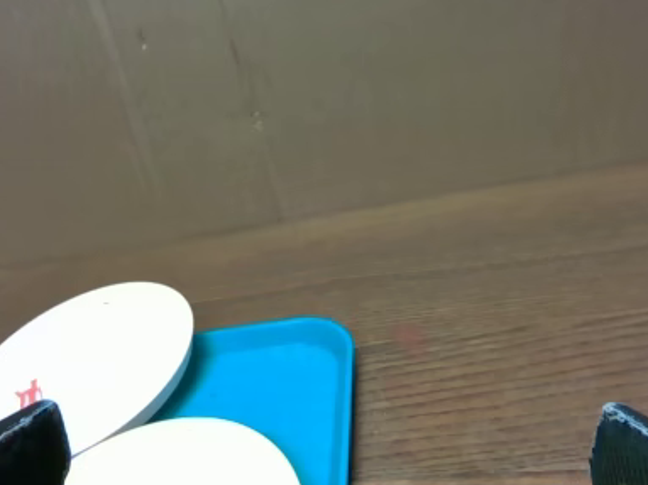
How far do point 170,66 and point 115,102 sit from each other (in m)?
0.081

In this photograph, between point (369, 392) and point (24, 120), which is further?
point (24, 120)

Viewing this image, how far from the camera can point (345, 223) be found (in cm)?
60.6

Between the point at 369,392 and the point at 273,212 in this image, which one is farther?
the point at 273,212

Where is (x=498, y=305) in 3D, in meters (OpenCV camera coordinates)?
(0.132, 0.047, 0.414)

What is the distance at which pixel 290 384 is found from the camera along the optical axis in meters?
0.390

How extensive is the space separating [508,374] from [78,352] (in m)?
0.351

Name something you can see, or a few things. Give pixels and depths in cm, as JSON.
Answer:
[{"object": "white plate", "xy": [97, 354], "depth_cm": 47.2}, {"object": "tray", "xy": [283, 386], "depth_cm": 39.0}]

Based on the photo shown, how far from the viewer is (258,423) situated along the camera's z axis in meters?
0.364

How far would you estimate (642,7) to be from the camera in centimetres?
50.9

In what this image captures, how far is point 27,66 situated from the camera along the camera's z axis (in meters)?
0.618

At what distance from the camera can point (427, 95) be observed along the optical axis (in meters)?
0.572

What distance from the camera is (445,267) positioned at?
18.83 inches

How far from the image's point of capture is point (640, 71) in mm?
534

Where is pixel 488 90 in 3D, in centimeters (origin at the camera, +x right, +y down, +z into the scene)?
(17.0, -15.7, 56.2)

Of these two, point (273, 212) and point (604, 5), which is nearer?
point (604, 5)

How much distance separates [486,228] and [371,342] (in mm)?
184

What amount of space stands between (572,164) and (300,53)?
0.314 m
